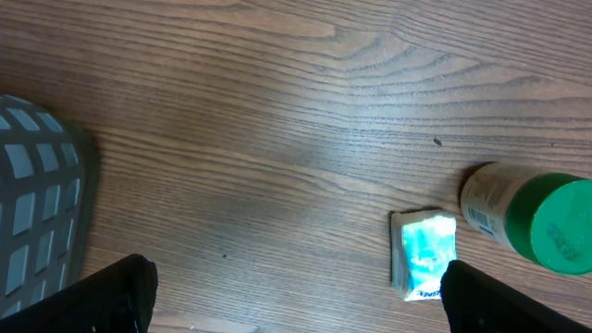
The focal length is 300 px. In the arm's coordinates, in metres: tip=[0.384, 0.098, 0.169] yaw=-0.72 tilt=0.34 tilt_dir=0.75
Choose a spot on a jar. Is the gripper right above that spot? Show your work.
Jar: at (524, 203)
Going straight down, the gripper lands at: (289, 181)
Offset right in the image: about 0.158 m
Offset up in the image: about -0.001 m
Image right, in the arm's axes = (cos(yaw), sin(yaw)) = (cos(-0.72), sin(-0.72)) = (0.752, -0.659)
Image up, in the arm's axes = (-sin(yaw), cos(yaw)) = (0.659, 0.752)
Move = offset right * image right + offset up * image up = 0.158 * (0.752, -0.659) + (-0.001) * (0.659, 0.752) = (0.118, -0.105) m
Goal = tip + move = (0.384, 0.098) + (0.118, -0.105) = (0.502, -0.007) m
Length of the move = sqrt(0.118^2 + (-0.105)^2) = 0.158 m
Lined up (within 0.02 m)? 0.158 >= 0.02, so no
